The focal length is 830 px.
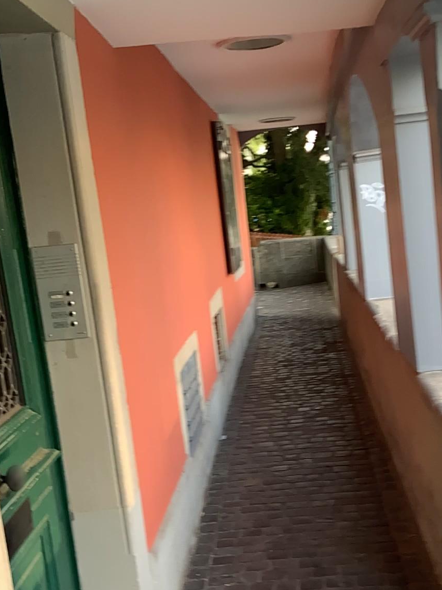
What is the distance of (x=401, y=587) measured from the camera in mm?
2968

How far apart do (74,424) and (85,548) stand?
0.39 meters

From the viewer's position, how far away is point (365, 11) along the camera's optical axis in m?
2.71

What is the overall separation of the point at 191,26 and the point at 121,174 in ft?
1.83

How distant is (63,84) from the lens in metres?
2.42

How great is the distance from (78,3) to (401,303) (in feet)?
5.17

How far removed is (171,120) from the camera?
15.4 feet

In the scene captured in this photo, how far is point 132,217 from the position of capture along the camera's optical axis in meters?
3.11

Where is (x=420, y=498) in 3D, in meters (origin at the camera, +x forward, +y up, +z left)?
(3.29, -0.82, -0.81)

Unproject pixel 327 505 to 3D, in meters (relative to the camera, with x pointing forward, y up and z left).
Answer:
(3.80, -0.98, -0.49)

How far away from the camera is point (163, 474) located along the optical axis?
343 centimetres

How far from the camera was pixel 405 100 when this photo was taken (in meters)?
3.10

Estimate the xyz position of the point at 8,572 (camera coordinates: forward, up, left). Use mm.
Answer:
(1588, -530, 408)

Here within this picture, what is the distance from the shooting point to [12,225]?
7.77 feet

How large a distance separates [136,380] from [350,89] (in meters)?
2.82

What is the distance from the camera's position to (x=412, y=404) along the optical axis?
3232mm
